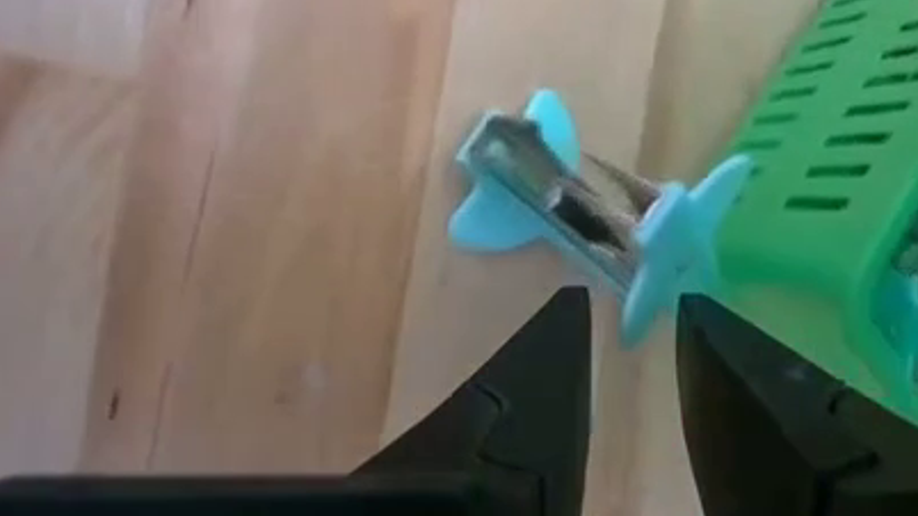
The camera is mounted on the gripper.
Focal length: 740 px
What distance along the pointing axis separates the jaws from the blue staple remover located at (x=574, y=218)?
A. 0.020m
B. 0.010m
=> A
